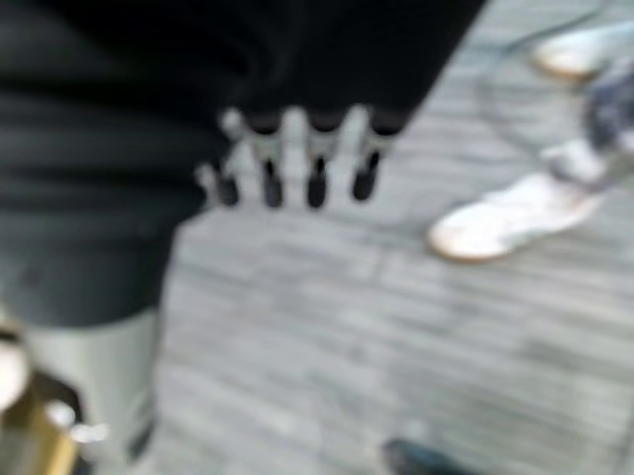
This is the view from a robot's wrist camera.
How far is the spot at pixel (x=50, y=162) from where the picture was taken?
around 6.3 cm
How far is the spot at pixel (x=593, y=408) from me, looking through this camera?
around 54.0 cm
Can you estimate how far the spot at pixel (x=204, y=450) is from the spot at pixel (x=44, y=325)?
around 72.6 cm
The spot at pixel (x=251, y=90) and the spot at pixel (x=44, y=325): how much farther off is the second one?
around 5.1 cm
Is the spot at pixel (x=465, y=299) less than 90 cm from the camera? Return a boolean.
true
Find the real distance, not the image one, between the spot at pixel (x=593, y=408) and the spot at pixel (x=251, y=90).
around 76.4 cm
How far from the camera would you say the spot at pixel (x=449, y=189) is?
around 76.2 cm
